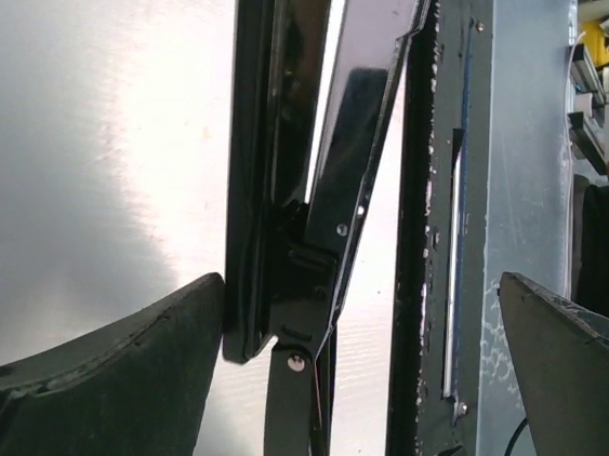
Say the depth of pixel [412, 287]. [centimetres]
34.3 centimetres.
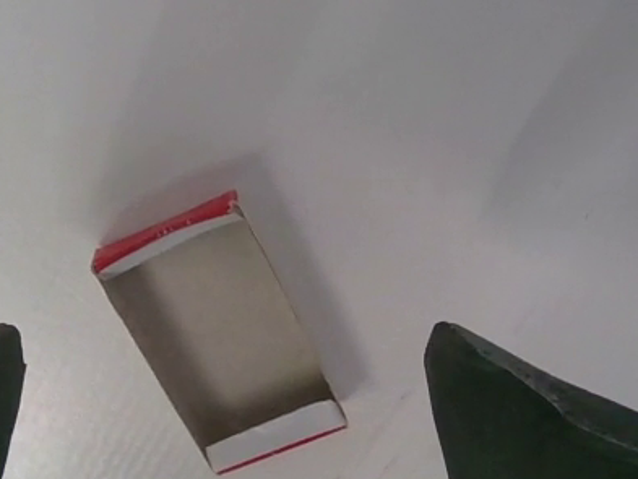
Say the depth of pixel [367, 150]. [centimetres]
16.5 centimetres.
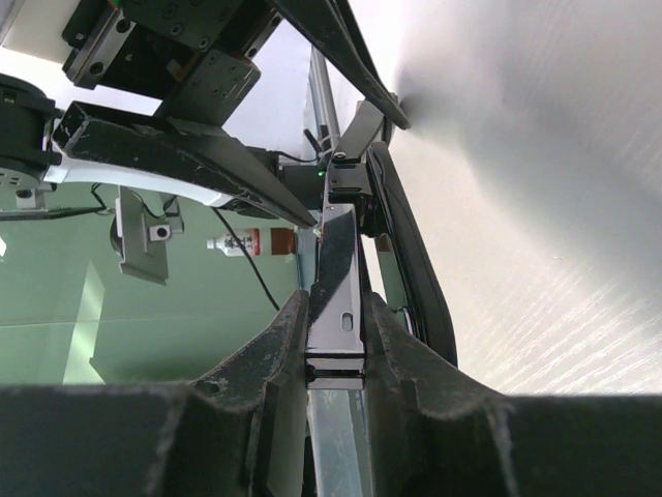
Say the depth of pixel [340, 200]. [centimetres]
19.3 centimetres.
